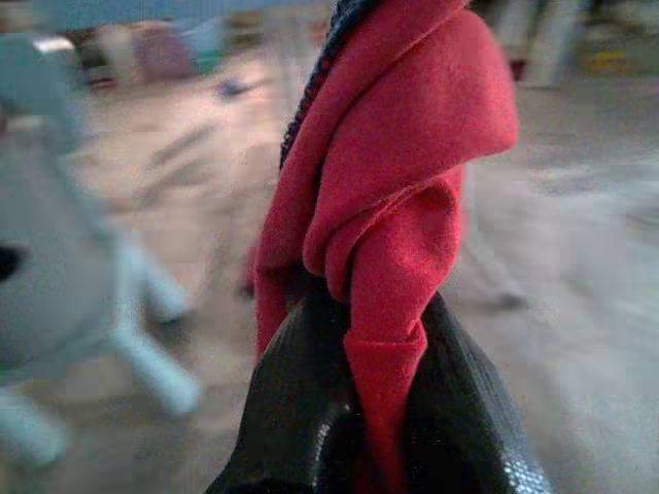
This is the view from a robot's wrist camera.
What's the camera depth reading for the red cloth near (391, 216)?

2.5 inches

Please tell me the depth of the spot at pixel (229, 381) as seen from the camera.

33.9 inches

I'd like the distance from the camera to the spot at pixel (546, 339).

34.2 inches

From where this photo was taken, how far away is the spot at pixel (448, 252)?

2.4 inches

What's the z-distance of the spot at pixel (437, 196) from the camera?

2.5 inches

